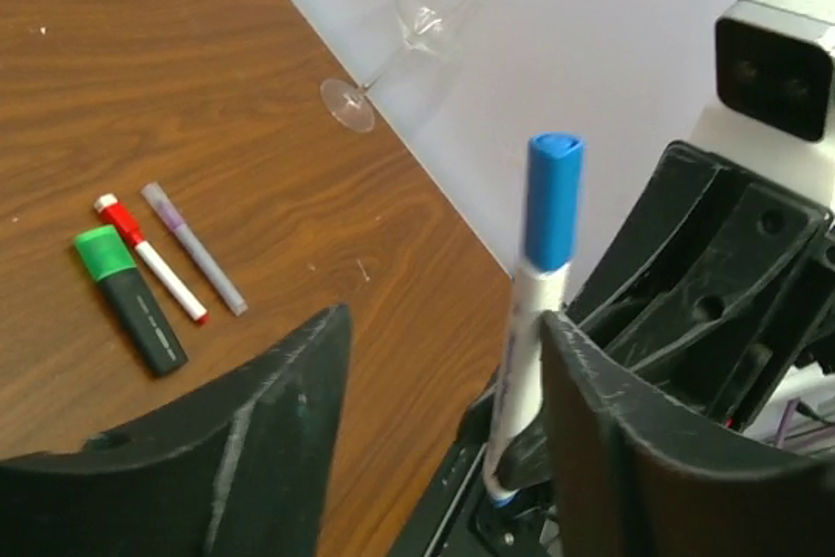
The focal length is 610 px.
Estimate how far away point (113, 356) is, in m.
0.376
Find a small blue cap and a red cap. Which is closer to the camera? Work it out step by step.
Small blue cap: pixel (552, 155), depth ≈ 12.5 cm
Red cap: pixel (110, 209), depth ≈ 41.4 cm
Compare the depths: 12.5 < 41.4
Closer to the camera: small blue cap
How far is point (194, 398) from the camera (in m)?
0.090
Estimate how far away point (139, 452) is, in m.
0.066
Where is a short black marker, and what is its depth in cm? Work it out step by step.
Position in the image: (105, 257)
Edges: (91, 231), (170, 372)
Apparent span = √((170 − 91)² + (372 − 231)²) = 162 px
Physical span ≈ 10.6 cm
Depth = focal length × physical span ÷ apparent span = 610 × 10.6 ÷ 162 = 39.9 cm
